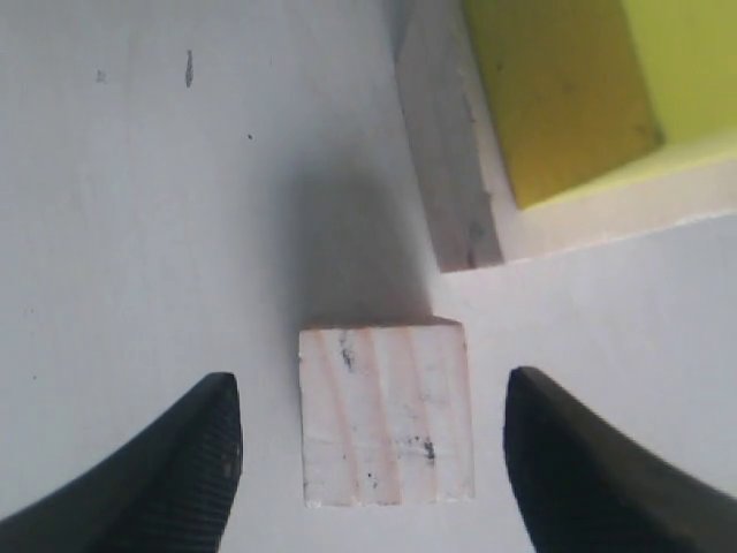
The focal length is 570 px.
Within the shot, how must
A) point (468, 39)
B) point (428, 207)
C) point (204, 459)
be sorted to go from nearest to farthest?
1. point (204, 459)
2. point (468, 39)
3. point (428, 207)

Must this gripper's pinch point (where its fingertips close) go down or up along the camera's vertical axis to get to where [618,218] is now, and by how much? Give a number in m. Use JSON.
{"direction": "up", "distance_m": 0.042}

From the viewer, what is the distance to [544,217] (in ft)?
0.45

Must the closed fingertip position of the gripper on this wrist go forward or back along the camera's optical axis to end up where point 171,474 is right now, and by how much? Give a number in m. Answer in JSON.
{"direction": "back", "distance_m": 0.043}

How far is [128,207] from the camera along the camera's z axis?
21.4 centimetres

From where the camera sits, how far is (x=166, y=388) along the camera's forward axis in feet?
0.69

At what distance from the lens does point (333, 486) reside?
0.15 metres

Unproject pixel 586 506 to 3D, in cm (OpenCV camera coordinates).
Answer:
(3.0, 3.4, 7.7)

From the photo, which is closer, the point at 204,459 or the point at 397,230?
the point at 204,459

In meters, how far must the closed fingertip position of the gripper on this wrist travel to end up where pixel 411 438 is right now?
0.04

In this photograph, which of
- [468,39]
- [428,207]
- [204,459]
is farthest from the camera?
[428,207]

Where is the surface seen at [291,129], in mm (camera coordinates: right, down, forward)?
(-29, -48, 220)

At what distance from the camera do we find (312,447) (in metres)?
0.15

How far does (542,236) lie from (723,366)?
141 millimetres

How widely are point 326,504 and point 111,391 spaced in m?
0.10

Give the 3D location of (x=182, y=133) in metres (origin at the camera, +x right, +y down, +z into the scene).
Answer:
(-0.070, -0.046, 0.217)

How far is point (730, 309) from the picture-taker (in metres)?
0.23

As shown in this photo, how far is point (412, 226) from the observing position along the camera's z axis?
8.62 inches

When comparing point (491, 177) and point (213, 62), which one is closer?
point (491, 177)

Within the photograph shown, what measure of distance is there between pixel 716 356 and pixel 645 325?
0.03 m

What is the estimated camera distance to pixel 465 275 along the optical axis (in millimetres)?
220

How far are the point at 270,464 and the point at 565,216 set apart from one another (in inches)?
5.55

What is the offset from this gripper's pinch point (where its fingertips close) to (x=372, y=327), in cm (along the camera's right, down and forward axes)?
(0.0, -1.4, 3.4)

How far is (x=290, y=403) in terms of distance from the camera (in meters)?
0.21

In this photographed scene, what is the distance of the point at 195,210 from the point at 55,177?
52 millimetres

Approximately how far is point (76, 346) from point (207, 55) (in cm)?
11.9

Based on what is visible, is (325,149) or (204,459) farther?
(325,149)
